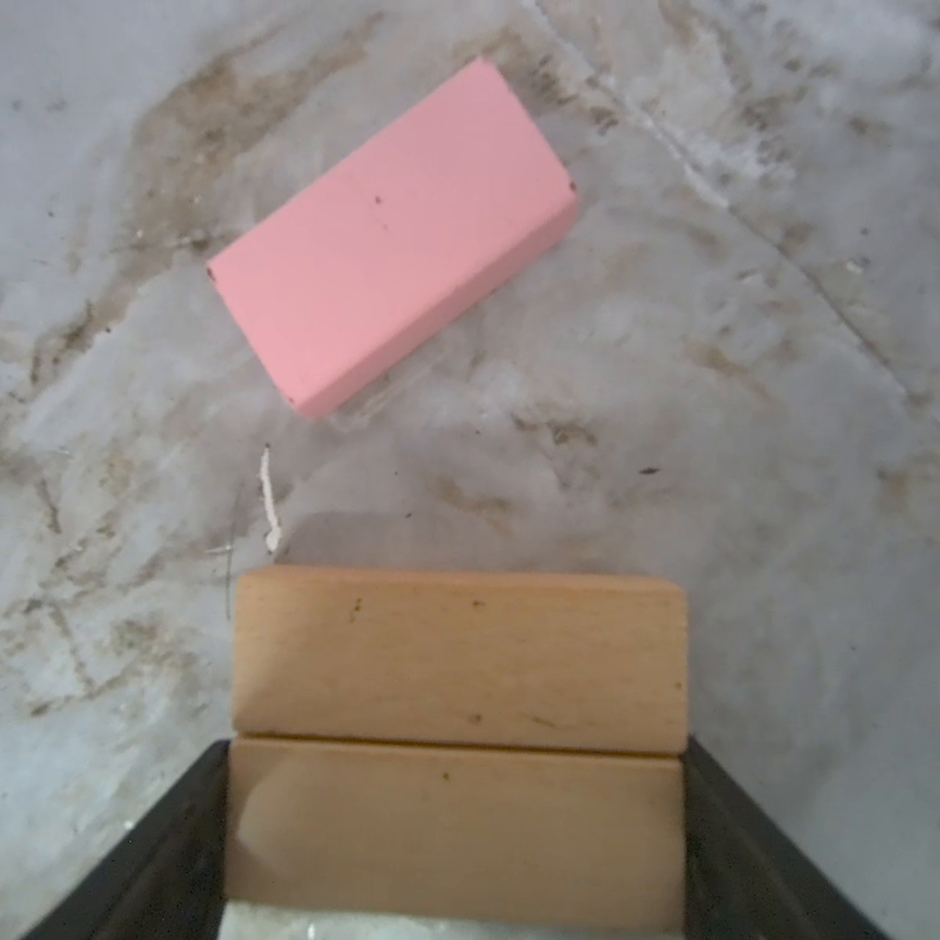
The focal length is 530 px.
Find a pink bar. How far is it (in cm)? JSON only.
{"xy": [450, 200], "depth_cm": 9.0}
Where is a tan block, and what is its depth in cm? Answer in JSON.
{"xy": [518, 836], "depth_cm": 8.2}
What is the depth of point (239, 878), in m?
0.085
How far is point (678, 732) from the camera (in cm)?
8.3
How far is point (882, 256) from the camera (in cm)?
9.9
